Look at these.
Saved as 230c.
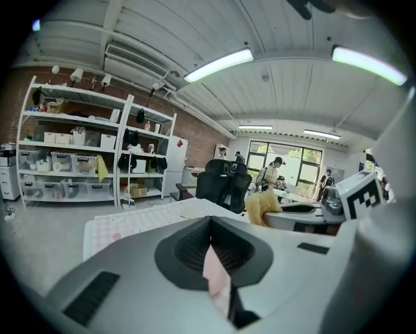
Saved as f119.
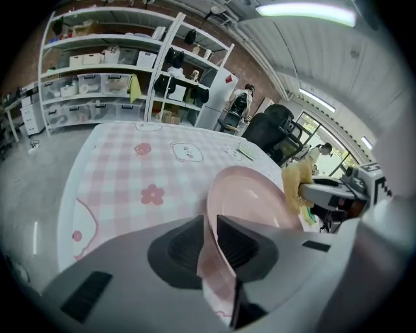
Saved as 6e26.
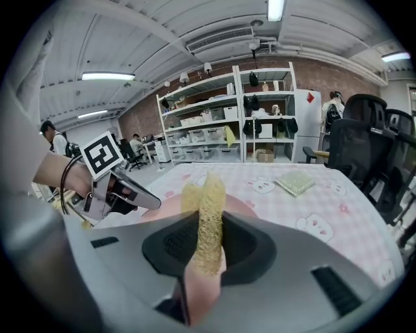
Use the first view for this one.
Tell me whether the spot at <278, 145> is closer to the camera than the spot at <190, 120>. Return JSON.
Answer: {"estimate": false}
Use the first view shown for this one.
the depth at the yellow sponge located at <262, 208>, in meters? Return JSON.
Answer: {"estimate_m": 0.15}
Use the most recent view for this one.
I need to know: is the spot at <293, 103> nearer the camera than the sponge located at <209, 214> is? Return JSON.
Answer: {"estimate": false}
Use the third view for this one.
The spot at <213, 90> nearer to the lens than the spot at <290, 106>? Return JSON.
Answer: {"estimate": false}
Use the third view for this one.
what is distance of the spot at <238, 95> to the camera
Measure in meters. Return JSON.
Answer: {"estimate_m": 1.48}
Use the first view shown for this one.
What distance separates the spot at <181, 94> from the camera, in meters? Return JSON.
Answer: {"estimate_m": 2.34}
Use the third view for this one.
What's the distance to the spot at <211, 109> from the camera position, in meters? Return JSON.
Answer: {"estimate_m": 1.83}
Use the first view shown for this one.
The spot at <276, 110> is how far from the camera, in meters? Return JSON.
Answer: {"estimate_m": 2.15}
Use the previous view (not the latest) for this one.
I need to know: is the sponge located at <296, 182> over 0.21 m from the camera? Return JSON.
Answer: {"estimate": false}
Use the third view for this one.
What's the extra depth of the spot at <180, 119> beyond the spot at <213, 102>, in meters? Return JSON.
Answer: {"estimate_m": 0.86}
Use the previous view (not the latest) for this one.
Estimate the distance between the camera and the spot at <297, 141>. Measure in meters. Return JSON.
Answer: {"estimate_m": 0.85}
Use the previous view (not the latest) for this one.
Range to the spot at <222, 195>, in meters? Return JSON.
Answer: {"estimate_m": 0.16}
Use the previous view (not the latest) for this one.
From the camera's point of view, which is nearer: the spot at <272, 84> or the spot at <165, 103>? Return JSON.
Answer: {"estimate": "spot at <165, 103>"}
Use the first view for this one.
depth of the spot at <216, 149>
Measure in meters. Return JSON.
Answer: {"estimate_m": 4.15}
